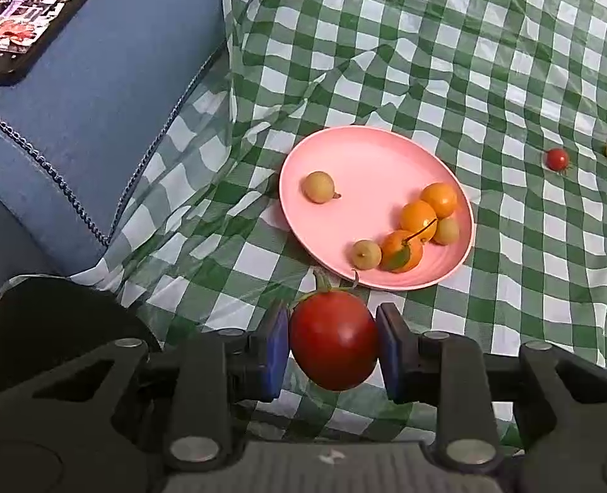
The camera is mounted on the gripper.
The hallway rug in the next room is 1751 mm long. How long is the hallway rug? The hallway rug is 1751 mm long.
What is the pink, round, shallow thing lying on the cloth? A plate
i need the depth for the point at (118, 86)
Tell me briefly. It's about 0.332 metres away.
The red tomato @ (334, 347) closer than 0.2 metres to the lens? yes
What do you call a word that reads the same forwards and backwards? A palindrome
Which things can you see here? Gripper, tomatoes, plate, small orange and brownish fruits, checkered cloth, blue fabric
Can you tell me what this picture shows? A gripper holds a red tomato above a green-and-white checkered cloth, with a pink plate of small round fruits nearby.
